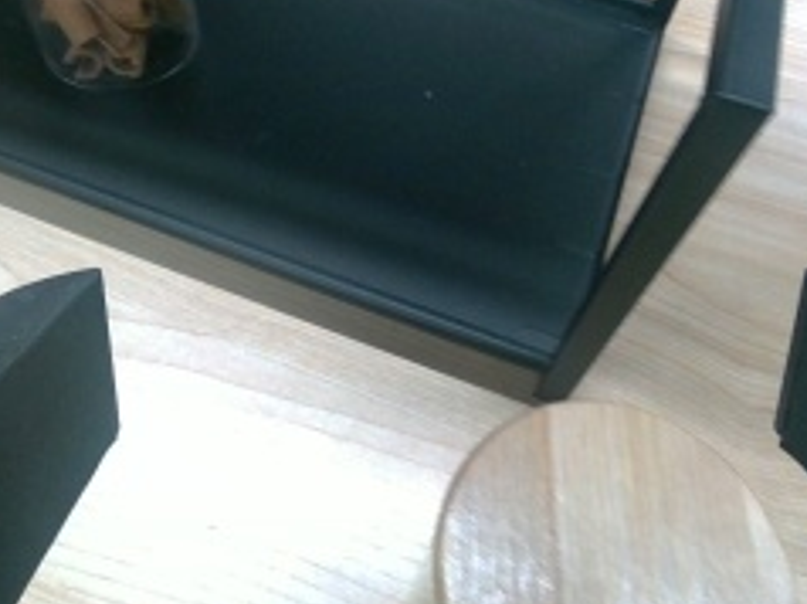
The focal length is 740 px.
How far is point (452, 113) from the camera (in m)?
0.298
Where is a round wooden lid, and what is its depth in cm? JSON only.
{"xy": [618, 534], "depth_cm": 13.9}
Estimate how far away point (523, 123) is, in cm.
29.6
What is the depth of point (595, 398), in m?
0.246
